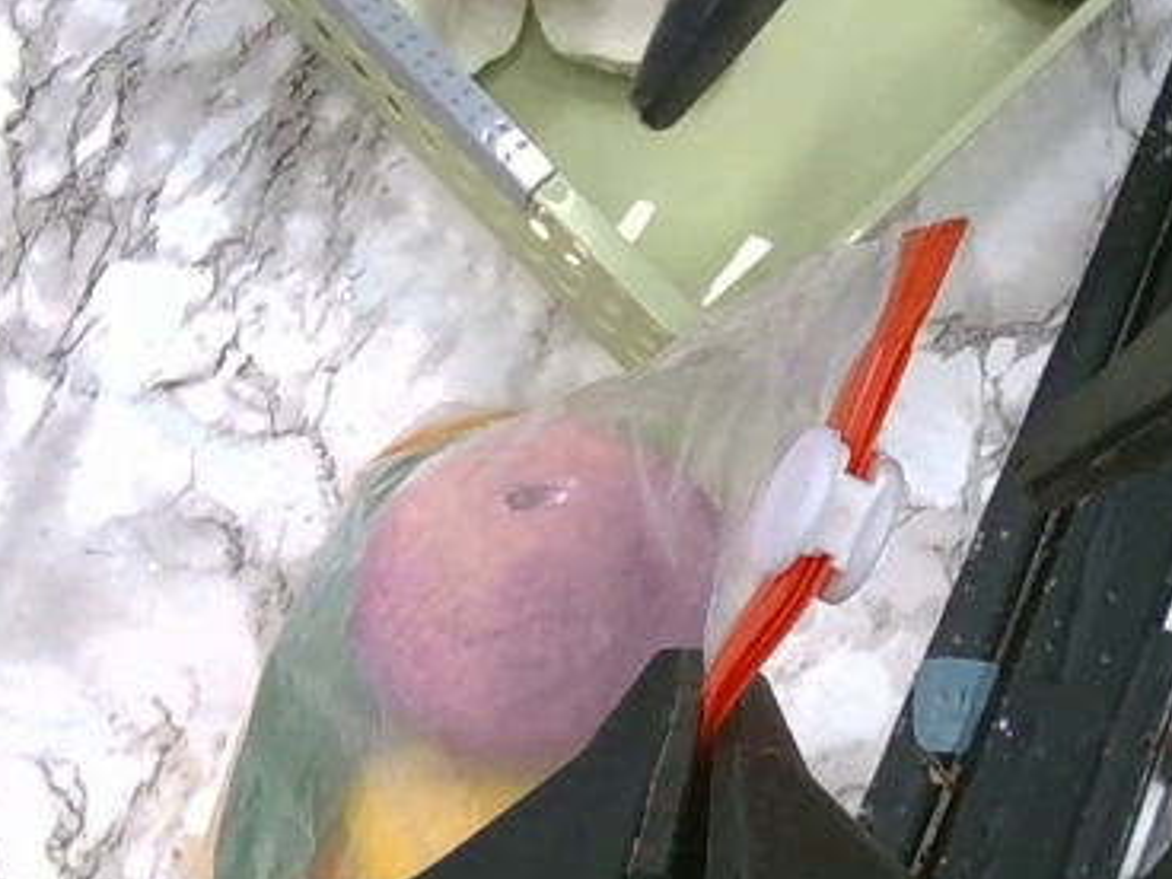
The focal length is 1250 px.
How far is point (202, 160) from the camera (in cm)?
37.2
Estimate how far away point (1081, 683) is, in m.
0.429
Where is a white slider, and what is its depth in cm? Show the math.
Position in the image: (816, 507)
Opposite edges: (766, 489), (885, 542)
Apparent size = √((885 - 766)² + (542 - 489)²) = 130 px
Physical size ≈ 1.3 cm
Depth = focal length · physical size / apparent size = 1250 · 1.3 / 130 = 12.5 cm
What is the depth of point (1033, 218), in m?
0.457
